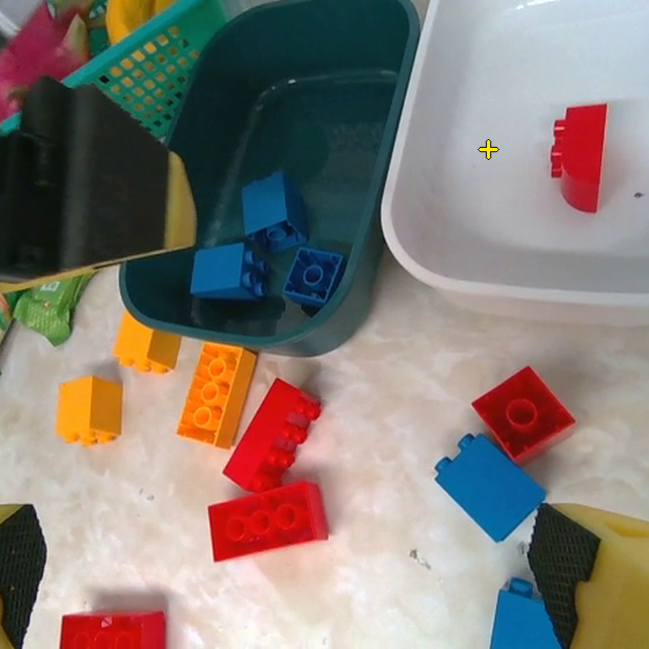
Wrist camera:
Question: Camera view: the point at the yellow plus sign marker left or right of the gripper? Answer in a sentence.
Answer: I'd say right.

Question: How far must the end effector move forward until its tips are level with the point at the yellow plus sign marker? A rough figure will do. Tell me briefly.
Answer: 28 cm along the approach axis.

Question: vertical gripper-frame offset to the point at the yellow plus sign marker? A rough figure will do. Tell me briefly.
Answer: About 3 cm up.

